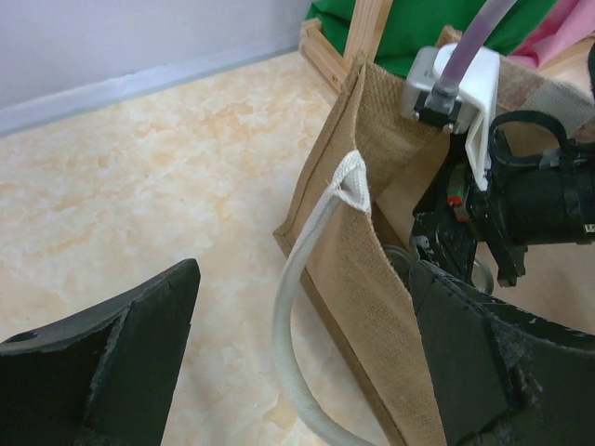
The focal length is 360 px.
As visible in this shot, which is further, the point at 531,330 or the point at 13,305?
the point at 13,305

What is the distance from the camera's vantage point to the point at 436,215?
19.7cm

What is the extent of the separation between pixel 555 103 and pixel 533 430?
0.771 ft

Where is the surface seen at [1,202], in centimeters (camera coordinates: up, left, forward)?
(2.5, 35.5, 42.3)

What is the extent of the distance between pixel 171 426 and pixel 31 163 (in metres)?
0.361

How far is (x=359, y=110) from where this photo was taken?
23.1cm

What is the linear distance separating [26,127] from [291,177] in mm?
361

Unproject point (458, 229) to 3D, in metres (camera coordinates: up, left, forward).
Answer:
(-0.004, -0.091, 0.211)

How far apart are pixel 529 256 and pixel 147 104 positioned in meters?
0.506

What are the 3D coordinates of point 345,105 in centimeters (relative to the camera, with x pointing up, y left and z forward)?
(6.8, -2.5, 21.0)

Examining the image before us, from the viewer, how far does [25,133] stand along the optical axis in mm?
471

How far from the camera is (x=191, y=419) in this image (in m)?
0.345

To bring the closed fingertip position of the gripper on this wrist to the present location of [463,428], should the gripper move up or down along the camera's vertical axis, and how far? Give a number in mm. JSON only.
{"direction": "down", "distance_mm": 38}

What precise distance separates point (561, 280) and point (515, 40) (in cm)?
34.4

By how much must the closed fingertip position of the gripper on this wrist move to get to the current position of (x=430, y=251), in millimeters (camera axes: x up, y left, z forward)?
(4, -69, 47)

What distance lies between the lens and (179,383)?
358 mm

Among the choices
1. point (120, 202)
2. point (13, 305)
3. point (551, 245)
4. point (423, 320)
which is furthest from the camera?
point (120, 202)

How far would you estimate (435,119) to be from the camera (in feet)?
0.624

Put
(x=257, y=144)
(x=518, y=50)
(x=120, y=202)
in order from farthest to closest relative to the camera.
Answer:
(x=518, y=50), (x=257, y=144), (x=120, y=202)

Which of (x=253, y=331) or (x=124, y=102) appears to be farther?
(x=124, y=102)

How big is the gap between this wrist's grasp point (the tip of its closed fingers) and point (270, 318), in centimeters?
26.4

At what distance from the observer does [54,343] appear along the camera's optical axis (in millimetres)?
68

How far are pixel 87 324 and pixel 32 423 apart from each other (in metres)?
0.024

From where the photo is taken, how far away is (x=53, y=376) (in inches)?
2.53

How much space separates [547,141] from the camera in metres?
0.248

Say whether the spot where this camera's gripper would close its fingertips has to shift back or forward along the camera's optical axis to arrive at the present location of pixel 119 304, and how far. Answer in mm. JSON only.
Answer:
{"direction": "back", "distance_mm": 52}

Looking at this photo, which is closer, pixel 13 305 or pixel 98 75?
pixel 13 305
